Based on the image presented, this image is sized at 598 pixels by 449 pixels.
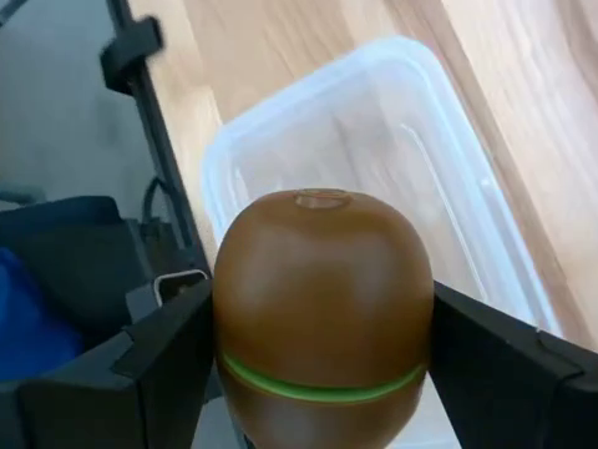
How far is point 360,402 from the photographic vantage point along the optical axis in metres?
0.08

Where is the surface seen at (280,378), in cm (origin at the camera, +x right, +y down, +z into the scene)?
(-0.4, 3.1, 8.2)

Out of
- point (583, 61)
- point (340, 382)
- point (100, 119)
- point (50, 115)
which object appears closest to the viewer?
point (340, 382)

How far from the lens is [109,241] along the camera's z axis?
662 mm

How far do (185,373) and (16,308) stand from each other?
25.56 inches

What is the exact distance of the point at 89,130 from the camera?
1.50 m

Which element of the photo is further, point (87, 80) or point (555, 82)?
point (87, 80)

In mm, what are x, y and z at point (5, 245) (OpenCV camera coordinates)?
(-512, 36, 677)

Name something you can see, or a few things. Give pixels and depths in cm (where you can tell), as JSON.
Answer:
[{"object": "clear tupperware", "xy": [399, 125]}, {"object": "brown oval kiwi", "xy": [323, 299], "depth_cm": 8.0}]

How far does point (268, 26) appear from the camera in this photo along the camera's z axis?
0.805ft

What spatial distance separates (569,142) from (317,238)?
0.16 m

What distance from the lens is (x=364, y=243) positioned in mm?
84

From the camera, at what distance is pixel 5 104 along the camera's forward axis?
1.73m

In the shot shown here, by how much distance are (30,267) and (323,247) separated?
0.71 metres

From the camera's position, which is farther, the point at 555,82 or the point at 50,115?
the point at 50,115

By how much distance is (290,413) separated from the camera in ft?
0.27

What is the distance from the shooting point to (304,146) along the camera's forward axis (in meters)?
0.24

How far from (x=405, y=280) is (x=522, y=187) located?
138 mm
